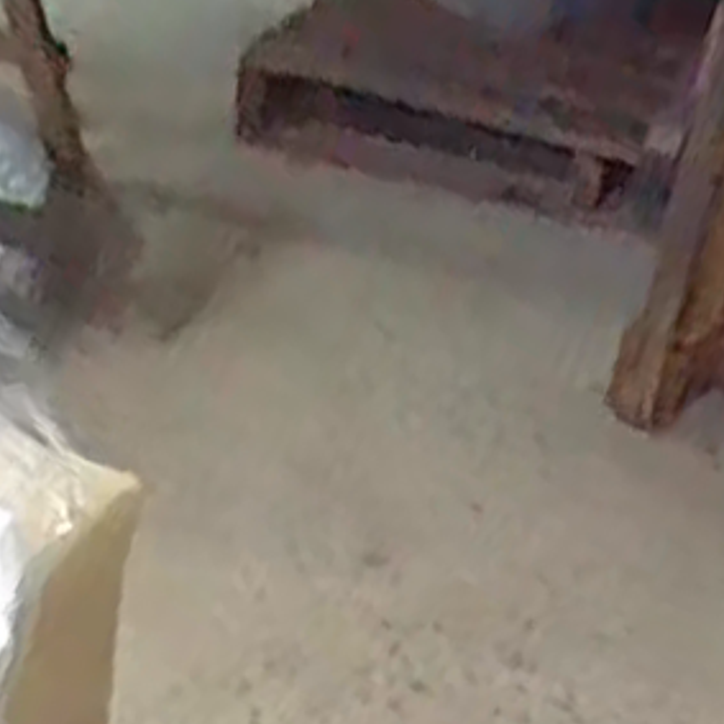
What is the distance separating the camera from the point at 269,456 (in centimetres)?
167.9

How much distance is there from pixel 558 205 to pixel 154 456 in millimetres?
628

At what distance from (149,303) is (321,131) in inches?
16.50

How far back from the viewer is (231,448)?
1670 mm

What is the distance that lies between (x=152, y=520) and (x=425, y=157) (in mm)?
777

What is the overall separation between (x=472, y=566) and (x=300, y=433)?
242 millimetres

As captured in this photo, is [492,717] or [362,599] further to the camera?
[362,599]

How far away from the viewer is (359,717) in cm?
138.1

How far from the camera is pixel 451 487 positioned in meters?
1.705

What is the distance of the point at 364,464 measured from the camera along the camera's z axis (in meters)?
1.705

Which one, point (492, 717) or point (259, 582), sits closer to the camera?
point (492, 717)

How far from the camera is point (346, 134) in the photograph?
2.301 m

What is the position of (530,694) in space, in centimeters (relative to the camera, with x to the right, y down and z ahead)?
(14.9, 29.2, 143.1)

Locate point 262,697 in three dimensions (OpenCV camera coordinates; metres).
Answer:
(-0.086, 0.289, 1.404)

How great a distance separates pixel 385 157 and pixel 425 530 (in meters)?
0.771

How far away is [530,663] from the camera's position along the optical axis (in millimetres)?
1476

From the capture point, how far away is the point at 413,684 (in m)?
1.415

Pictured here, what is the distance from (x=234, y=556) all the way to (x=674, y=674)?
427mm

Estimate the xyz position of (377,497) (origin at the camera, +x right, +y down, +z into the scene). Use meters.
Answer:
(0.016, 0.138, 1.675)

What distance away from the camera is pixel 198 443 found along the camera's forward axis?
5.441ft
